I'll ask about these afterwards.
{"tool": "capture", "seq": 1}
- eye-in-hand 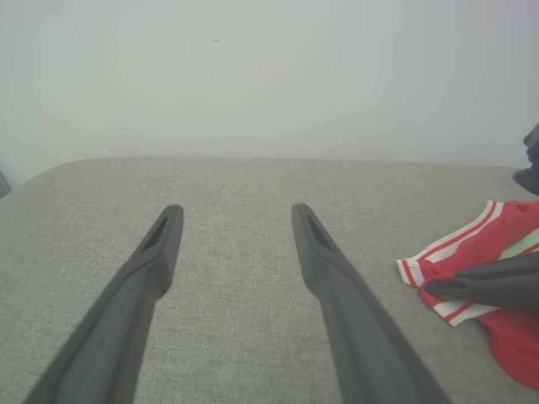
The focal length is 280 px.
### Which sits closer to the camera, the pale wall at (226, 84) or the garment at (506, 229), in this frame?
the garment

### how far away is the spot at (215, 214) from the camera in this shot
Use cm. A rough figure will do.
30 cm

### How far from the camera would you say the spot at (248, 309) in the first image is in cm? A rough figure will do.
21 cm

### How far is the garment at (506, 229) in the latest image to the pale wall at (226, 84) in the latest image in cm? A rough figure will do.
48 cm

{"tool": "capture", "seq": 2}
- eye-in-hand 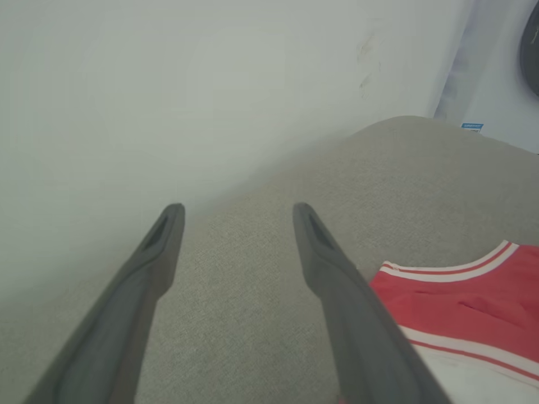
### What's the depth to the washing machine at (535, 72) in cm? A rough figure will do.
87 cm

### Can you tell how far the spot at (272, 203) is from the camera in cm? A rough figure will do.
41 cm

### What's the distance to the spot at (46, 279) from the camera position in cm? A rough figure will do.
42 cm

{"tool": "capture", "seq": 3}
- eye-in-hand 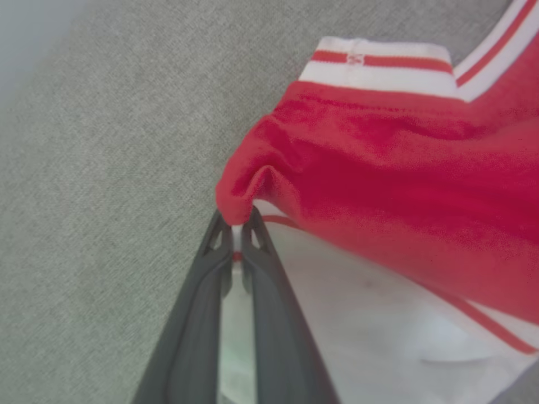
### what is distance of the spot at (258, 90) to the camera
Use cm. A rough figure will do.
13 cm

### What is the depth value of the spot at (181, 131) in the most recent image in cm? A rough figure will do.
14 cm

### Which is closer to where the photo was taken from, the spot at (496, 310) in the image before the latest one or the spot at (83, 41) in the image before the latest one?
the spot at (496, 310) in the image before the latest one

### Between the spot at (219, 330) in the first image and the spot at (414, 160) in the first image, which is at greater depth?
the spot at (414, 160) in the first image

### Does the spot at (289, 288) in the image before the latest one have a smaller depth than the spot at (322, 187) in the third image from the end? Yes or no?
yes

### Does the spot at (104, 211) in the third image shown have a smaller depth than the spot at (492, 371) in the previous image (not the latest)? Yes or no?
yes

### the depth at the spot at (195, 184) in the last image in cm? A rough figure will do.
13 cm

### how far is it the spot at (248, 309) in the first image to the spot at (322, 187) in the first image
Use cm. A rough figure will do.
20 cm

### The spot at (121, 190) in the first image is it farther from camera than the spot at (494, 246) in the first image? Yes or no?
yes

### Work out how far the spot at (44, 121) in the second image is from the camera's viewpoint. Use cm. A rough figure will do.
32 cm

